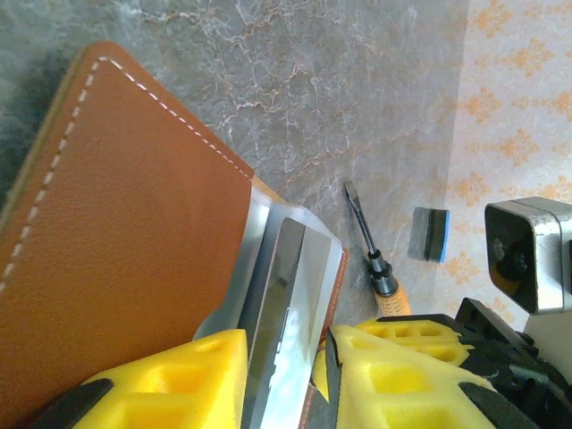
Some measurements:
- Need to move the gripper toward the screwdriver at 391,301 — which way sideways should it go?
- Right
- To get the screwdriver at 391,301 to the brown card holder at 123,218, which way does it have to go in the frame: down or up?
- Up
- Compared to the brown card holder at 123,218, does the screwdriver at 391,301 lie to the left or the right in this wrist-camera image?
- Right
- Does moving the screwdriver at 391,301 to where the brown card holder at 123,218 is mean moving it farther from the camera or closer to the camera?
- Closer
